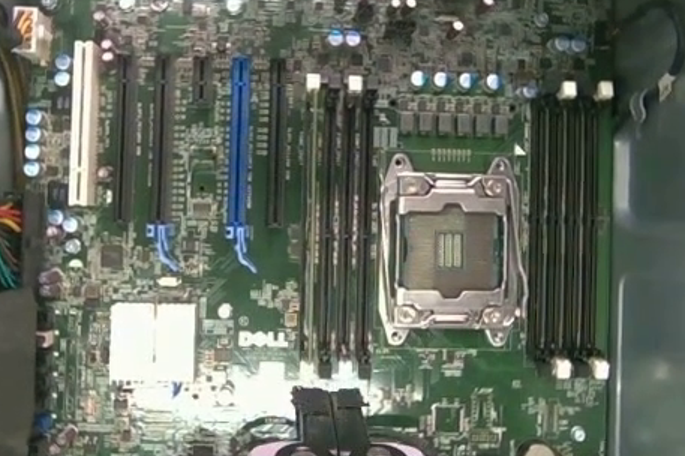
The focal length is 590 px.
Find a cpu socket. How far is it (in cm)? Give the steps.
Pixel: (448, 260)
Opposite edges: (451, 174), (451, 327)
Apparent span = 327 - 174 = 153 px
Actual span ≈ 8.3 cm
Distance = focal length × actual span / apparent span = 590 × 8.3 / 153 = 32.0 cm
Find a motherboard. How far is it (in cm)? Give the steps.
Pixel: (323, 185)
Opposite edges: (48, 231), (609, 231)
Apparent span = 609 - 48 = 561 px
Actual span ≈ 30.6 cm
Distance = focal length × actual span / apparent span = 590 × 30.6 / 561 = 32.2 cm
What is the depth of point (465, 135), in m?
0.327
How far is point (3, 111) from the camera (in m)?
0.311
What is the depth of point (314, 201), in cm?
32.3
